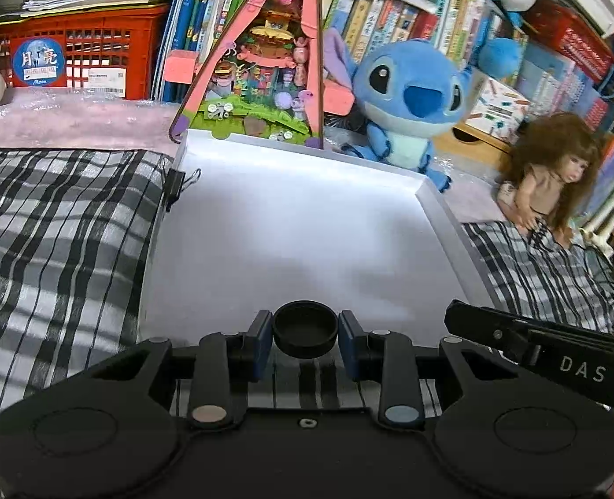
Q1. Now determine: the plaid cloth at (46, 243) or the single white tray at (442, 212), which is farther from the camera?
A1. single white tray

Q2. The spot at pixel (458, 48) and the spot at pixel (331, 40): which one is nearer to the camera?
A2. spot at pixel (331, 40)

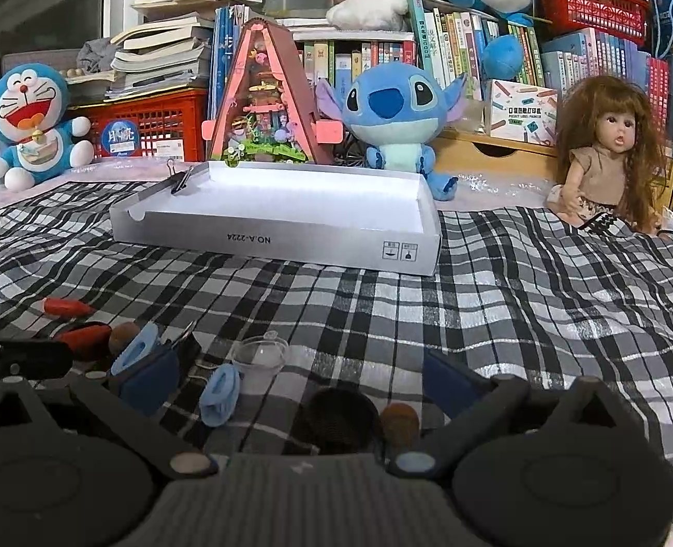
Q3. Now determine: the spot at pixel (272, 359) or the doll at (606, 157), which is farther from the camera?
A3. doll at (606, 157)

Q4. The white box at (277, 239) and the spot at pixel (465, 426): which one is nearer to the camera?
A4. spot at pixel (465, 426)

